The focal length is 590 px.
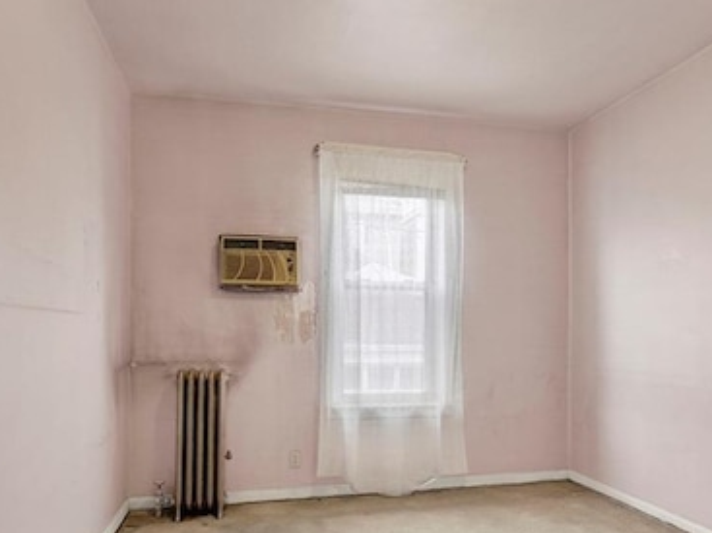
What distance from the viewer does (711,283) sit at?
9.51 feet

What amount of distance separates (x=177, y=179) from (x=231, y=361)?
1187mm

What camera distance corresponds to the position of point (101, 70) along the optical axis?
123 inches

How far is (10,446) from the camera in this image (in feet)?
6.10

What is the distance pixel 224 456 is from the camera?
3.56 metres

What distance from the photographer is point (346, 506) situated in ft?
11.7

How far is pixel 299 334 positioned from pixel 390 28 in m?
1.91

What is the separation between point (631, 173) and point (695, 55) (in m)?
0.75

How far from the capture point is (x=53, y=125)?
234 cm

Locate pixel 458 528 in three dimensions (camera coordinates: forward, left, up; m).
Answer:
(3.12, -0.58, -1.46)

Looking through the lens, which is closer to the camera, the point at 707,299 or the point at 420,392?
the point at 707,299

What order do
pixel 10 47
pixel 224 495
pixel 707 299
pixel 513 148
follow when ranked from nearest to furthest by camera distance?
1. pixel 10 47
2. pixel 707 299
3. pixel 224 495
4. pixel 513 148

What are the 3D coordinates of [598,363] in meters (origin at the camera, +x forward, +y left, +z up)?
(3.83, -1.66, -0.66)

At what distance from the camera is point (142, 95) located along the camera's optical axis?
12.8 feet

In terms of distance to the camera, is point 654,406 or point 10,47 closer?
point 10,47

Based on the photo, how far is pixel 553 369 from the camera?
4150 millimetres

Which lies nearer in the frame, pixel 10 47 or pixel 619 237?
pixel 10 47

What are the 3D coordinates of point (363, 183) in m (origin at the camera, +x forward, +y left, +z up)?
(3.94, -0.07, 0.54)

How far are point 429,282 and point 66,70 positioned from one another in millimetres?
2329

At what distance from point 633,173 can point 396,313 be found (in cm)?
173

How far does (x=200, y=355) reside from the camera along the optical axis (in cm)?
375

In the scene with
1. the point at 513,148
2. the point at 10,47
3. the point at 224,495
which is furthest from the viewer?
the point at 513,148

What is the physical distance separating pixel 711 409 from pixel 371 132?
8.76 feet
